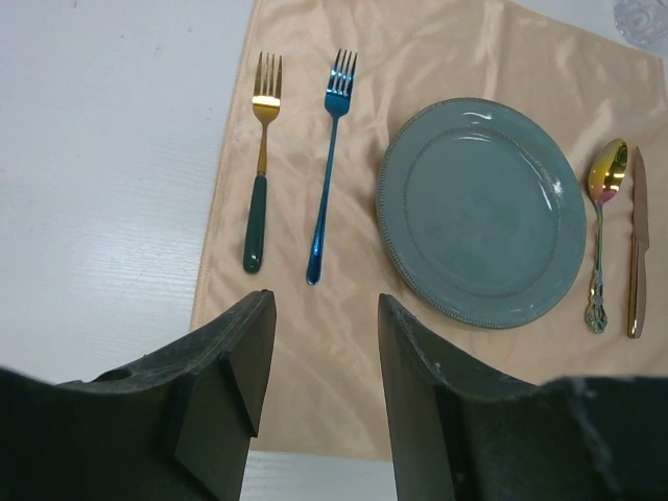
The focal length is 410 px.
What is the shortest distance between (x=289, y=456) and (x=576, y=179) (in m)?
0.378

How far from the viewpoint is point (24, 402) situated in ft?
0.127

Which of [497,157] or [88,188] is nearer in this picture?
[88,188]

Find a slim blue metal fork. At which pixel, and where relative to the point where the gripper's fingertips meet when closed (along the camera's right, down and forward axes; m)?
(337, 101), offset (0.004, -0.157, 0.227)

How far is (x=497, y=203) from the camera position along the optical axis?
39.7cm

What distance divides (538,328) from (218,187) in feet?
1.056

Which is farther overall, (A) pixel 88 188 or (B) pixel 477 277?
(B) pixel 477 277

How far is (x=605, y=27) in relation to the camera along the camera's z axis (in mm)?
488

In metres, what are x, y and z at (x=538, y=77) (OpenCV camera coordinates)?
(0.220, -0.195, 0.447)

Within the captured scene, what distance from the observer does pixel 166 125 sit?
0.337 metres

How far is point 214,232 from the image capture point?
1.087 ft

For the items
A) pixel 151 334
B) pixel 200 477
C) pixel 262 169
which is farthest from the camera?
pixel 262 169

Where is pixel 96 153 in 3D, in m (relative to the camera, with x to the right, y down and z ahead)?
(-0.192, -0.080, 0.320)

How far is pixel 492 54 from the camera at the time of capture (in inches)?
17.14

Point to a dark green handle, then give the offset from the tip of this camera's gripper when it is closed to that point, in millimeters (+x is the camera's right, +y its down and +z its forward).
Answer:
(256, 221), offset (-63, -43, 185)

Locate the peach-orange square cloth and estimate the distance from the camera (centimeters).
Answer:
(449, 52), 42.2 centimeters

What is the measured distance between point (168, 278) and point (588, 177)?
0.431 metres

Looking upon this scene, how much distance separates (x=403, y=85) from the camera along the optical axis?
0.401 meters

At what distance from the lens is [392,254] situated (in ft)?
1.141

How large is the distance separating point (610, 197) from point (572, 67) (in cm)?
15.8
